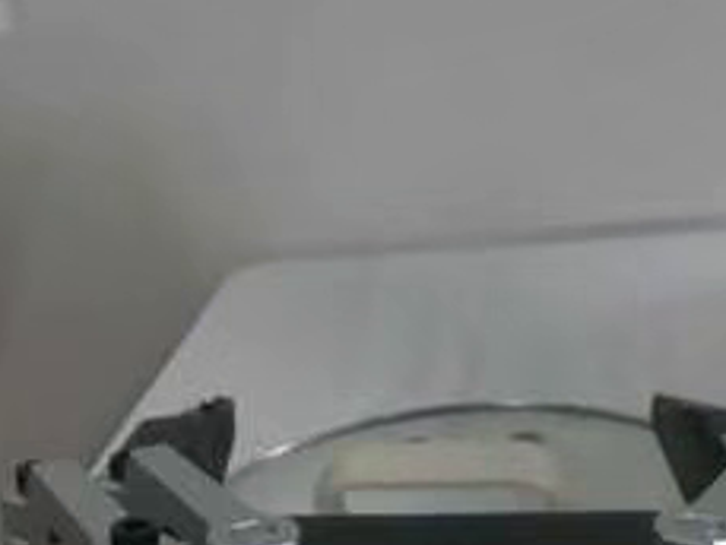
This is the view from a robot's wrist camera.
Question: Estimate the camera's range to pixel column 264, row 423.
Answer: About 0.528 m.

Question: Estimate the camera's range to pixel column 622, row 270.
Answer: About 0.634 m.

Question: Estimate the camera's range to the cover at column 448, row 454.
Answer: About 0.352 m.

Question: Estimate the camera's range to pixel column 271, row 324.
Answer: About 0.635 m.

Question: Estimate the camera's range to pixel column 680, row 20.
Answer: About 0.633 m.

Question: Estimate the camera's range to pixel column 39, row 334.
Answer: About 0.809 m.

